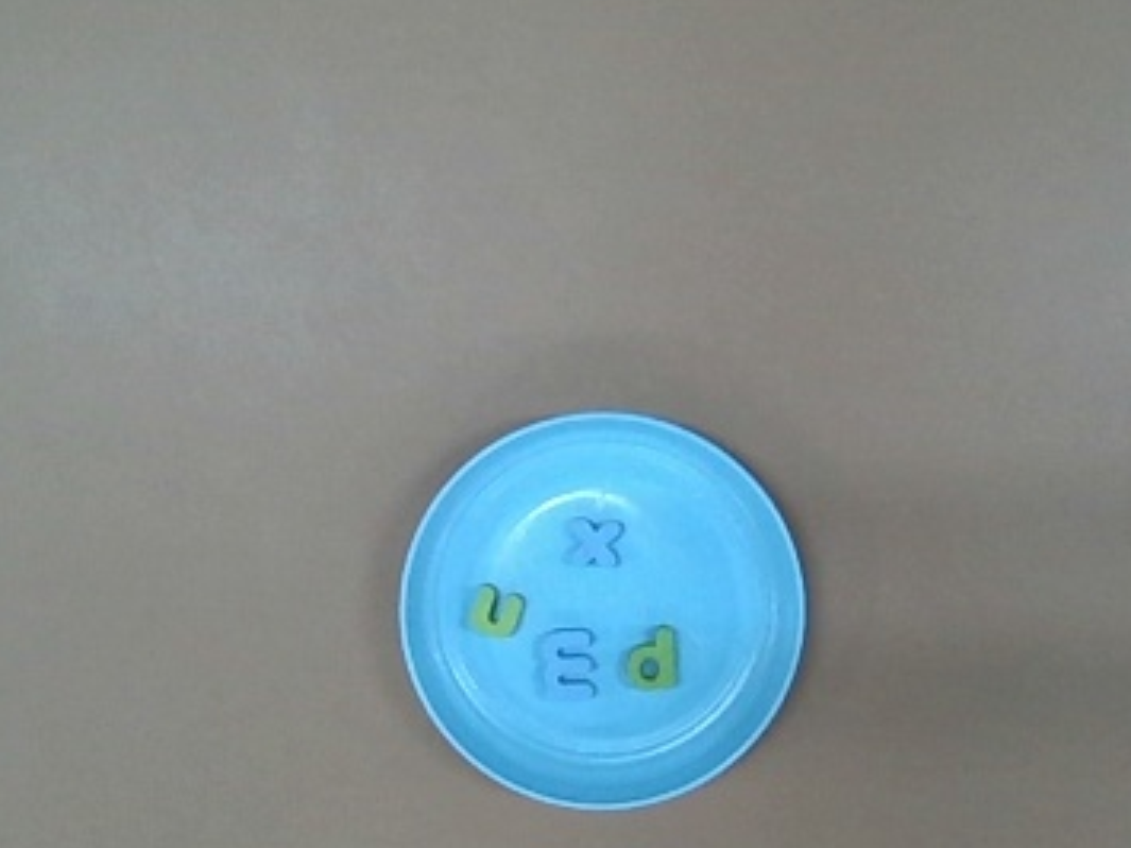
**Question:** Can the hand, opened 40cm, get around the blue plate? Yes or no?
**Answer:** Yes.

